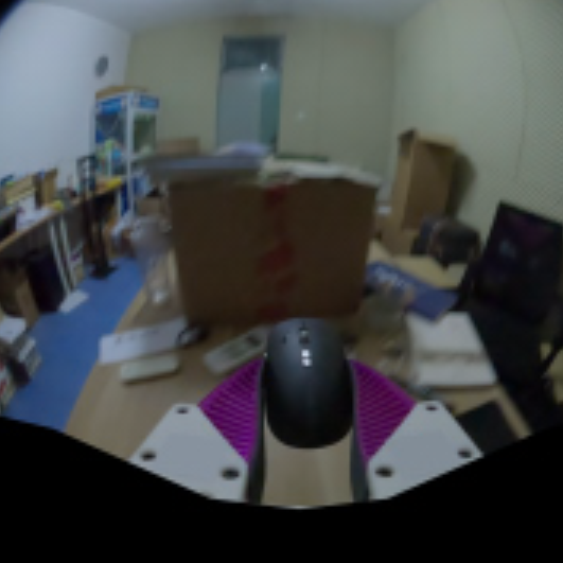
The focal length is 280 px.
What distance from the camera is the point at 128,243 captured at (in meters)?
2.595

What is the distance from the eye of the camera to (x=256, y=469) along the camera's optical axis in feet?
0.248

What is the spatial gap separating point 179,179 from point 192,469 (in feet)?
1.621

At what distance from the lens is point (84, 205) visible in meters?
2.005

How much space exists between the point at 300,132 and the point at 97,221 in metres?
2.741

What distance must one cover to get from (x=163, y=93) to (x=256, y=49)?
1.447 metres

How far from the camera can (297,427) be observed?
0.398ft

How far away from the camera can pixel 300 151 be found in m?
3.463

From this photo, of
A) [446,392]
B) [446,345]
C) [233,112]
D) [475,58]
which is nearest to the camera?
[446,392]

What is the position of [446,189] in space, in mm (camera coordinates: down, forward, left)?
(-723, 1868, -1329)

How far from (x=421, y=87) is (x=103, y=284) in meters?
3.817

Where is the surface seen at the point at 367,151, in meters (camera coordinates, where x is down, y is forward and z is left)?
(-1.796, 3.427, -1.179)

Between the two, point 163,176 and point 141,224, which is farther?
point 141,224

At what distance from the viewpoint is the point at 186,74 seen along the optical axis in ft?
9.540

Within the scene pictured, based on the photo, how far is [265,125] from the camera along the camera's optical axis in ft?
10.821

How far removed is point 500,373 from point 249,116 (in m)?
3.791

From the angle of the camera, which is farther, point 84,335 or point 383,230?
point 383,230

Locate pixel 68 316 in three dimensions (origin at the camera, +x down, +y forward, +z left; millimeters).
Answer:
(314, 1651, 1654)

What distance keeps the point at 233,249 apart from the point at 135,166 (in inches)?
124.15

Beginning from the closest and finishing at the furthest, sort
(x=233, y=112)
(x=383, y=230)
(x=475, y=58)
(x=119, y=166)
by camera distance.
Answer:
1. (x=475, y=58)
2. (x=383, y=230)
3. (x=119, y=166)
4. (x=233, y=112)

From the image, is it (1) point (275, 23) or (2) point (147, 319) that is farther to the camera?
(1) point (275, 23)

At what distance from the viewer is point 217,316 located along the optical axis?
586 mm

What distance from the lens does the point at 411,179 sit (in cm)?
188.4
